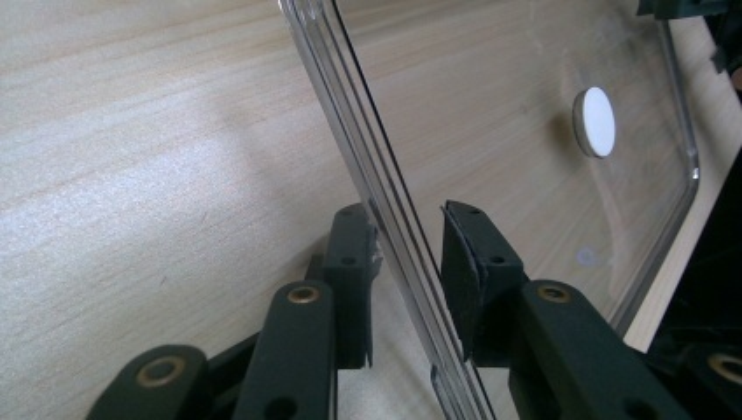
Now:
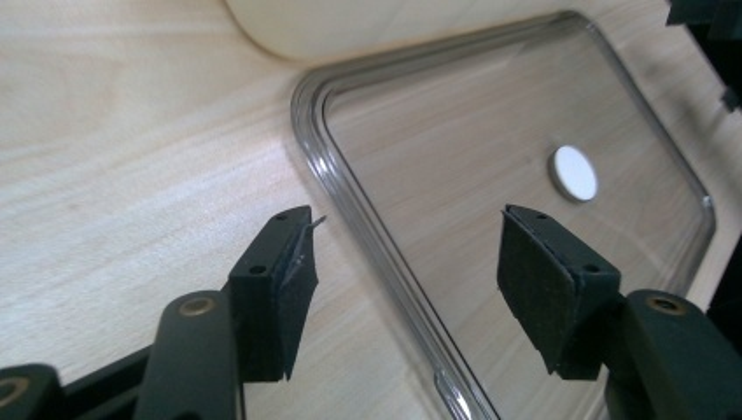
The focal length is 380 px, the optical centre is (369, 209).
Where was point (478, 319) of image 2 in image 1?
hidden
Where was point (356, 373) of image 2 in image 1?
hidden
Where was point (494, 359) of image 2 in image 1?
hidden
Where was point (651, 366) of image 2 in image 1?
on the gripper
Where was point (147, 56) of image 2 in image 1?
out of view
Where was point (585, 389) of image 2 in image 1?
hidden
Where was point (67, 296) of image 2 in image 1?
out of view
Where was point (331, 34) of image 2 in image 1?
out of view
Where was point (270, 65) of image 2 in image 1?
out of view
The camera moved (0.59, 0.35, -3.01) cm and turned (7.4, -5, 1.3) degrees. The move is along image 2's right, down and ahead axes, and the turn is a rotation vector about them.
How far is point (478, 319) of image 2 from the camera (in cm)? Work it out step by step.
Match in image 1: hidden, so can't triangulate
Depth ≈ 16.7 cm
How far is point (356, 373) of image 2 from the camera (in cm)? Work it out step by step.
Match in image 1: hidden, so can't triangulate
Depth ≈ 13.5 cm
